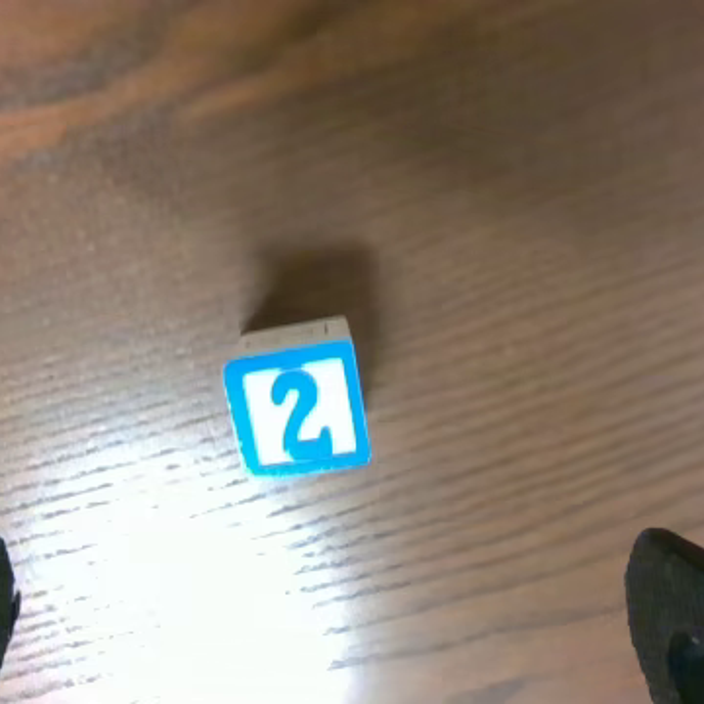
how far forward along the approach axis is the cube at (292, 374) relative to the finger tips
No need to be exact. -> ~5 centimetres.
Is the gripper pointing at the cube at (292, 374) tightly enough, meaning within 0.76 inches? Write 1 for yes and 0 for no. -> 1
